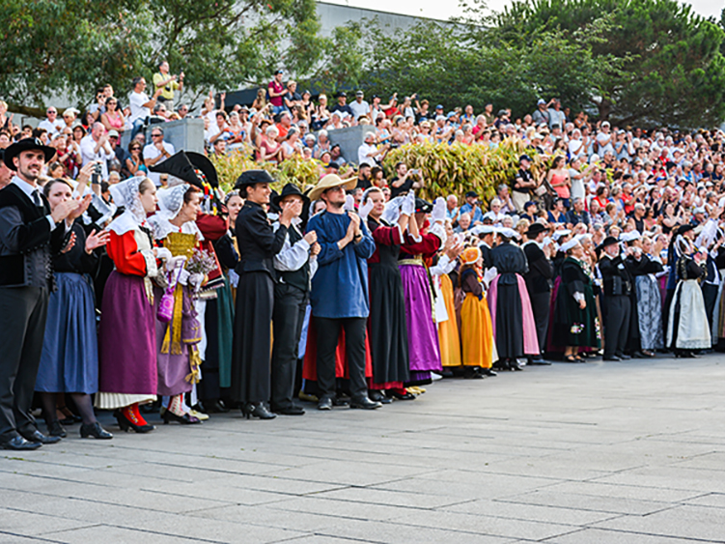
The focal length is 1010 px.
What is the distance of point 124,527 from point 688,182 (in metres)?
22.1

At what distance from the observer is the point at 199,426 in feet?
25.3

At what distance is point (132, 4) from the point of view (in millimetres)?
23316

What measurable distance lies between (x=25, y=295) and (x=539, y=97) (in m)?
27.8

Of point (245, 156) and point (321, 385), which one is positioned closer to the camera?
point (321, 385)

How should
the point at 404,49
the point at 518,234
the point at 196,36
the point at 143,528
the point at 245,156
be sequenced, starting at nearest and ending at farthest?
1. the point at 143,528
2. the point at 518,234
3. the point at 245,156
4. the point at 196,36
5. the point at 404,49

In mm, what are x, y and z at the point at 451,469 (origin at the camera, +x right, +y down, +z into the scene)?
(502, 1114, 5711)

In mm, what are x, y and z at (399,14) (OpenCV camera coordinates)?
(1370, -9608, 37739)

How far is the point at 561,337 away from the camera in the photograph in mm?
14042

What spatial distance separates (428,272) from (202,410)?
3371 millimetres

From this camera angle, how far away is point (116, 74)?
22.1m

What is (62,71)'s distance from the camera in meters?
21.2

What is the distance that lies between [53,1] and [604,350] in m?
13.3

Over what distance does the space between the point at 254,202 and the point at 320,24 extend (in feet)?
76.9

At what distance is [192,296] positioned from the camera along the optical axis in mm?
7818

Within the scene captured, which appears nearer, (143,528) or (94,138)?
(143,528)

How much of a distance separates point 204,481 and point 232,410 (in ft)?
11.2

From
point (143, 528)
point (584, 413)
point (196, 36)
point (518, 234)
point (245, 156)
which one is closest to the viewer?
point (143, 528)

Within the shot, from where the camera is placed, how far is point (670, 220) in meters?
17.9

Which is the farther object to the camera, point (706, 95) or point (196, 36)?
point (706, 95)

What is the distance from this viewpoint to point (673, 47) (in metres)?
36.9

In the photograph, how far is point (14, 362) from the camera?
630 cm

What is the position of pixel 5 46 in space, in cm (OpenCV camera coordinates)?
(-741, -467, 2071)
